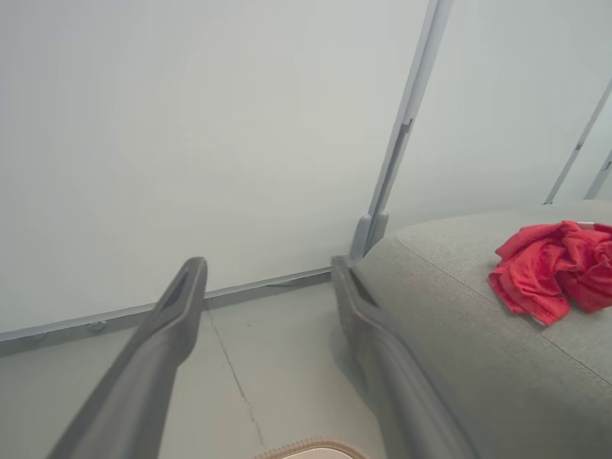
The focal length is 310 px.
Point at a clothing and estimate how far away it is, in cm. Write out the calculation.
Position in the image: (567, 259)
Edges: (568, 220), (580, 307)
Apparent size = √((580 - 568)² + (307 - 220)²) = 88 px
True size ≈ 11.3 cm
Depth = focal length · true size / apparent size = 310 · 11.3 / 88 = 39.8 cm
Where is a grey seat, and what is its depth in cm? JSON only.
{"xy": [567, 387], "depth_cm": 34.3}
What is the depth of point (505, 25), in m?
0.774
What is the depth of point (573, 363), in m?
0.348
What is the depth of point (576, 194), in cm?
158.1
